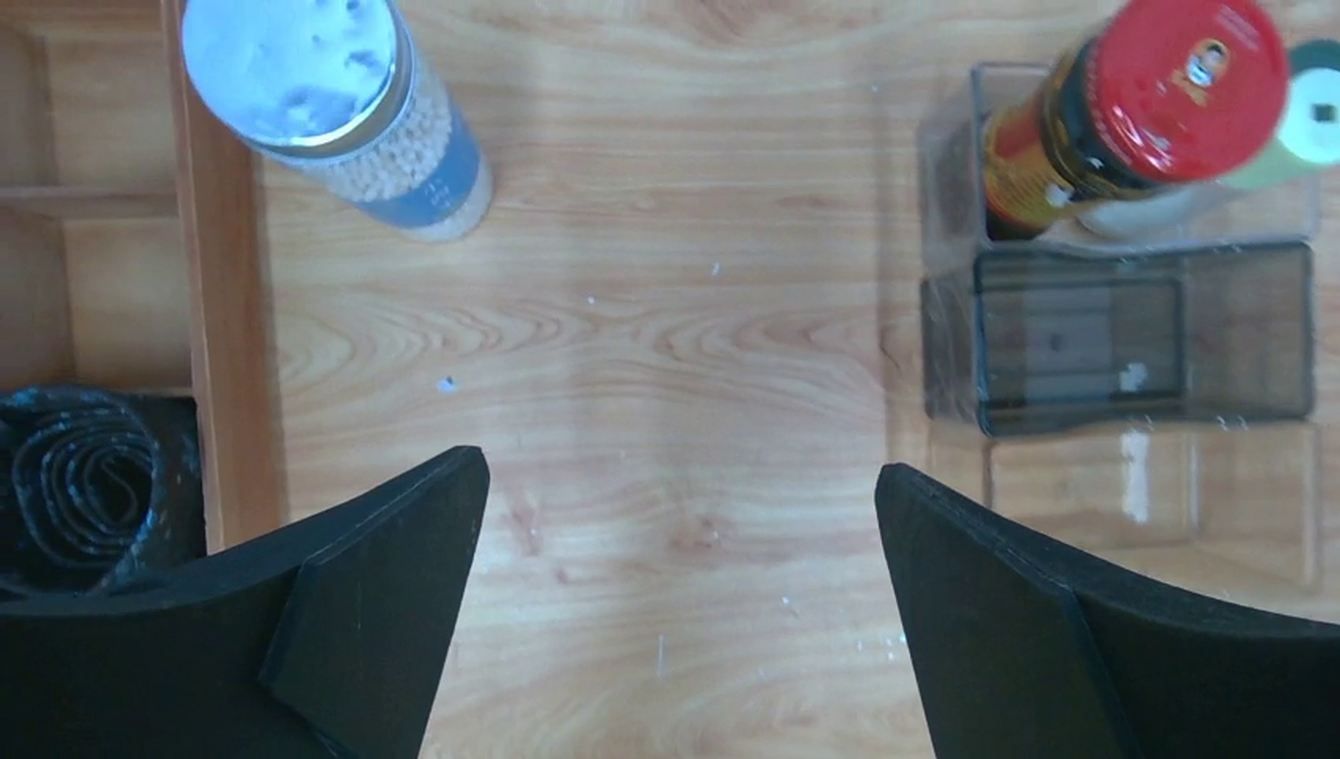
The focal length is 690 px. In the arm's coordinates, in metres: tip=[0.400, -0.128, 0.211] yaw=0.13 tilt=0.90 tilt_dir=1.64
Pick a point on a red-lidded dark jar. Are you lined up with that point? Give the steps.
Red-lidded dark jar: at (1151, 111)
Spot straight below the gripper: (651, 432)
Gap right in the image ≈ 0.154 m
Gap up in the image ≈ 0.112 m
Image right, in the arm's axes = (cos(yaw), sin(yaw)) = (cos(0.13), sin(0.13)) = (0.992, 0.130)
Image up, in the arm's axes = (-sin(yaw), cos(yaw)) = (-0.130, 0.992)
Move = gap right × image right + gap up × image up = 0.154 × (0.992, 0.130) + 0.112 × (-0.130, 0.992) = (0.138, 0.131) m
Target = tip + move = (0.400, -0.128) + (0.138, 0.131) = (0.538, 0.003) m
Distance to move = √(0.138² + 0.131²) = 0.190 m
Lined up (within 0.02 m)? 0.190 ≥ 0.02, so no
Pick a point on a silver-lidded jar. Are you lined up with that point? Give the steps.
Silver-lidded jar: at (318, 83)
Spot straight below the gripper: (651, 432)
Gap right in the image ≈ -0.098 m
Gap up in the image ≈ 0.101 m
Image right, in the arm's axes = (cos(yaw), sin(yaw)) = (cos(0.13), sin(0.13)) = (0.992, 0.130)
Image up, in the arm's axes = (-sin(yaw), cos(yaw)) = (-0.130, 0.992)
Move = gap right × image right + gap up × image up = -0.098 × (0.992, 0.130) + 0.101 × (-0.130, 0.992) = (-0.110, 0.087) m
Target = tip + move = (0.400, -0.128) + (-0.110, 0.087) = (0.290, -0.041) m
Distance to move = √((-0.110)² + 0.087²) = 0.140 m
Lined up (within 0.02 m)? 0.140 ≥ 0.02, so no
